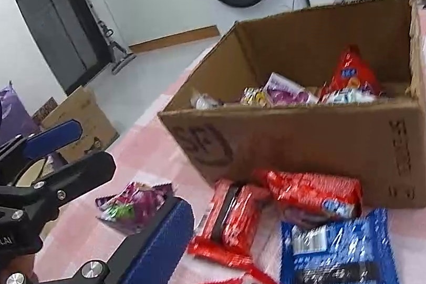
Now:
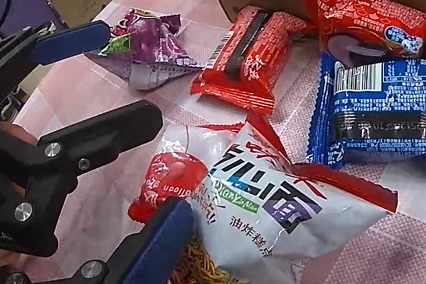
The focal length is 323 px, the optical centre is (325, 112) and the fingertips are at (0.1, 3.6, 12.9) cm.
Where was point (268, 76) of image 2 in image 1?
[245, 239]
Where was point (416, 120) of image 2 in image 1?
[355, 268]
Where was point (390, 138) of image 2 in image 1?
out of view
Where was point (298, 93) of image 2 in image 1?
[271, 249]
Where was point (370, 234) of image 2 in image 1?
out of view
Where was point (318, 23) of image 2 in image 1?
[275, 197]
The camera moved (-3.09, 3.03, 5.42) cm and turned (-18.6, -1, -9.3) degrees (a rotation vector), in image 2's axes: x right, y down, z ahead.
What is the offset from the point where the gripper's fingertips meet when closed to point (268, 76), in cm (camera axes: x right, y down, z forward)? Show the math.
Match in image 1: (245, 239)
Lens distortion: too large to triangulate
Depth by eye ≈ 19.1 cm
Right of the camera = (x - centre x) · depth / focal length = (268 - 325) · 19.1 / 323 = -3.4 cm
Down from the camera = (y - centre y) · depth / focal length = (76 - 112) · 19.1 / 323 = -2.1 cm
Offset = (right, down, depth) - fingertips = (-3.4, -2.1, 19.1) - (0.1, 3.6, 12.9) = (-3.5, -5.7, 6.2) cm
Is that point where the fingertips would close? no
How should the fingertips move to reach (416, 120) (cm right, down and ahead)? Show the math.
Match in image 1: (355, 268)
Lens distortion: noticeable, but triangulation still works here
Corrected for the turn = (355, 268) rotated by (18.6, 1, 9.3) degrees = (342, 156)
Disparity in x = 342 - 416 = -74 px
Pixels from centre = 342 - 325 = 17 px
Depth = (focal length · move right - pixels from centre · move ahead) / disparity = (323 · (-3.09) - 17 · 5.42) / (-74) = (-998.07 - 92.14) / (-74) = -1090.21 / (-74) = 14.7 cm
Right of the camera ≈ 4.3 cm
Down from the camera ≈ 0.4 cm
Offset = (right, down, depth) - fingertips = (4.3, 0.4, 14.7) - (0.1, 3.6, 12.9) = (4.2, -3.2, 1.8) cm
Is that point where the fingertips would close? no
